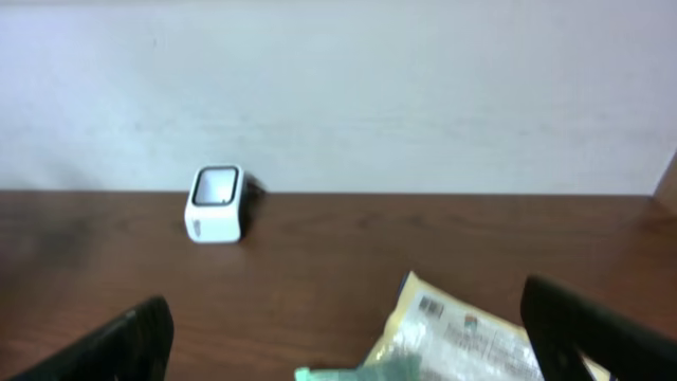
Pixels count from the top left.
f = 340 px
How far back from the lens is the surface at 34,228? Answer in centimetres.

roughly 61.8 cm

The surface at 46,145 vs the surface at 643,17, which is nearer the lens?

the surface at 643,17

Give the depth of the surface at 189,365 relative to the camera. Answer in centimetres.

roughly 40.8 cm

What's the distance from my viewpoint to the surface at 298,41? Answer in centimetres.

roughly 53.9 cm

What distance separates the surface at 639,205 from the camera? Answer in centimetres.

roughly 64.8 cm

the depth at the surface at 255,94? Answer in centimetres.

roughly 58.9 cm

